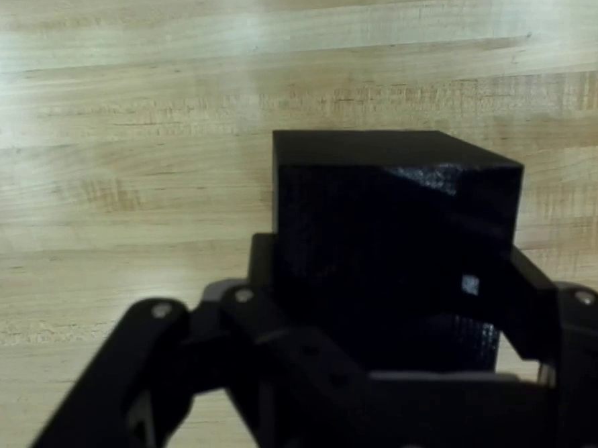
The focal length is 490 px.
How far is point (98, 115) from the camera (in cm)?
34.9
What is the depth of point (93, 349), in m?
0.40
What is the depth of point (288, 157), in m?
0.14
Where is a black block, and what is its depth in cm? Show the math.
Pixel: (399, 198)
Opposite edges: (274, 249), (495, 251)
Span in pixels = √((495 - 274)² + (251 - 249)²) = 221 px
Physical span ≈ 6.2 cm
Depth = focal length · physical span / span in pixels = 490 · 6.2 / 221 = 13.7 cm
